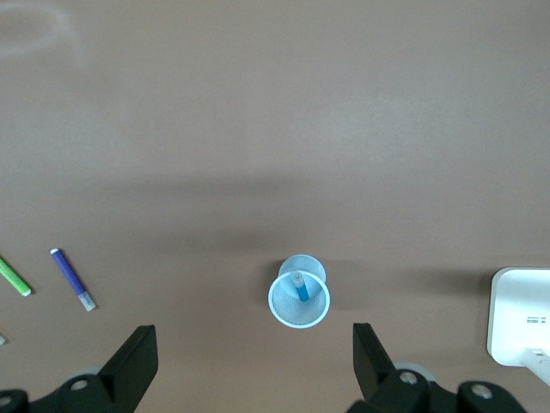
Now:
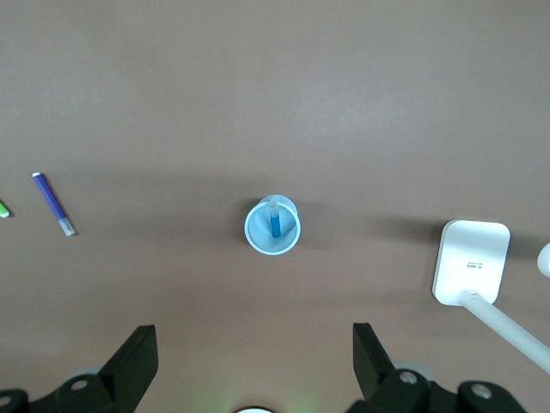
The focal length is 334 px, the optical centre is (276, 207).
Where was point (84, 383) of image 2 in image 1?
on the gripper
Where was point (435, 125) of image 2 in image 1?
[471, 166]
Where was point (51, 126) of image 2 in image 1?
[66, 201]
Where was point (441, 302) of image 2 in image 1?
[499, 362]
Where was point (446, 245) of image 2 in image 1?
[498, 298]
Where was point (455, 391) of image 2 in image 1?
on the gripper
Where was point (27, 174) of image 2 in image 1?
[45, 250]
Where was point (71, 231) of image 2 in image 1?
[92, 306]
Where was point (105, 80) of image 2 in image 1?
[115, 151]
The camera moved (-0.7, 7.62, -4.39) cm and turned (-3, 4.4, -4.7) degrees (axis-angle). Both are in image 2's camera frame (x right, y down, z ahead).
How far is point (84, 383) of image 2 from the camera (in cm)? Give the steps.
Same point in image 1: it moves with the camera, so can't triangulate
Depth ≈ 10.3 cm
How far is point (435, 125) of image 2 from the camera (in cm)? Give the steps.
Same point in image 1: (471, 166)
Lens distortion: small
Without the rotation = (471, 166) rotated by (3, -4.4, 4.7) degrees = (442, 165)
Disparity in y = 165 - 125 = 40 px
Pixels from centre = 165 - 207 = -42 px
Depth = (focal length · move down - pixels from centre · move ahead) / disparity = (334 · 7.62 - (-42) · (-4.39)) / 40 = (2545.08 - 184.38) / 40 = 2360.7 / 40 = 59.0 cm
